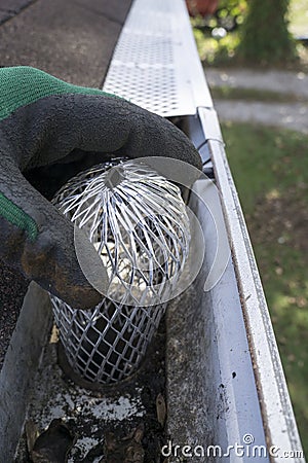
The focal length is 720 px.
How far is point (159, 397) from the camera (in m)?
0.379
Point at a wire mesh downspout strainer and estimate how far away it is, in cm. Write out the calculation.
Pixel: (129, 263)
Opposite edges: (107, 383), (138, 163)
Size in pixels = √((138 − 107)² + (383 − 163)²) = 222 px
Actual size ≈ 11.0 cm
Depth = focal length × actual size ÷ size in pixels = 720 × 11.0 ÷ 222 = 35.7 cm
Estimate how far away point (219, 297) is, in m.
0.354
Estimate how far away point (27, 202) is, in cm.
29.0
